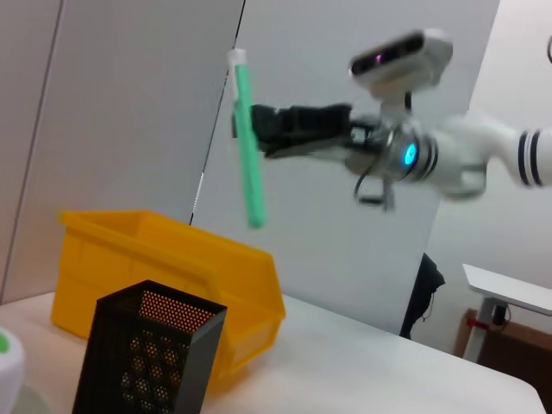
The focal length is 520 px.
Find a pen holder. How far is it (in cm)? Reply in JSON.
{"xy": [147, 354], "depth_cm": 34.6}
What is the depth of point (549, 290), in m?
2.312
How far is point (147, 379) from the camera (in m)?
0.347
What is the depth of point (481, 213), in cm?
252.6
